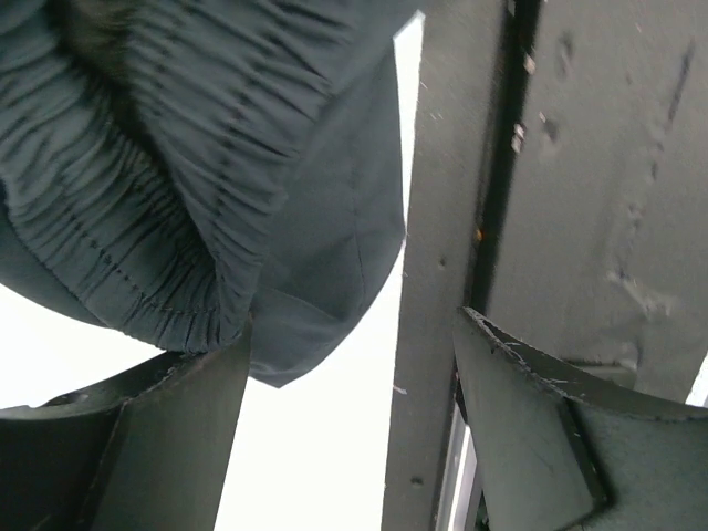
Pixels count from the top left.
I'm wondering how far the spot at pixel (415, 468) is from the spot at pixel (658, 514). [m] 0.211
what depth is the spot at pixel (644, 365) at
[m] 0.216
From this vantage point, how far off is the spot at pixel (481, 323) in m? 0.127
how much further is the spot at pixel (415, 468) than the spot at pixel (690, 191) from the cam
[m] 0.065
In this image, which is closer: the spot at pixel (55, 246) or the spot at pixel (658, 514)? spot at pixel (658, 514)
What distance separates the spot at pixel (112, 242) from the camera in m? 0.106
If I drew a straight line from the spot at pixel (690, 191) to the spot at pixel (112, 242), how long would it be in m? 0.219
